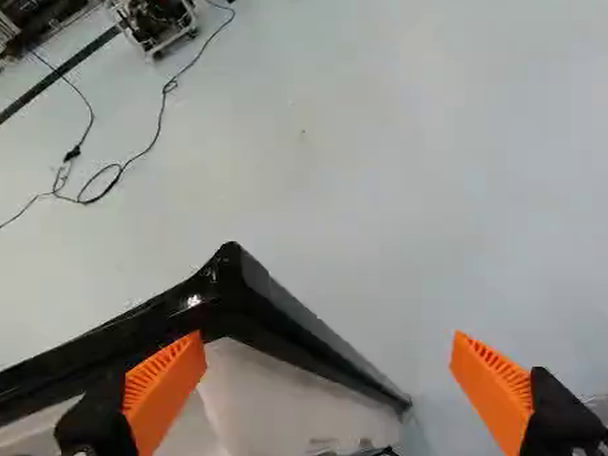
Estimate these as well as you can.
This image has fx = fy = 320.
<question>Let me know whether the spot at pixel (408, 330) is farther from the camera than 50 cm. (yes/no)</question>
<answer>Yes</answer>
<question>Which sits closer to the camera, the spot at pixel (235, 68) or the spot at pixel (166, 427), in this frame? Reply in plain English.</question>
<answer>Looks like the spot at pixel (166, 427).</answer>
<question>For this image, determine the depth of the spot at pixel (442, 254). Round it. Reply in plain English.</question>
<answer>Somewhere near 97 cm.</answer>
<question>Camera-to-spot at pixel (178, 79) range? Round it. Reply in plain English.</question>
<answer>I'd say 243 cm.</answer>
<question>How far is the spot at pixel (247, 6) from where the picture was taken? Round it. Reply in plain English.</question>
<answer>Looks like 268 cm.</answer>
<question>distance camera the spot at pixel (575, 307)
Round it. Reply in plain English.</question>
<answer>The spot at pixel (575, 307) sits about 74 cm away.</answer>
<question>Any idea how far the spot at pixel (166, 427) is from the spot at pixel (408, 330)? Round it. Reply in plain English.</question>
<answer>86 cm</answer>
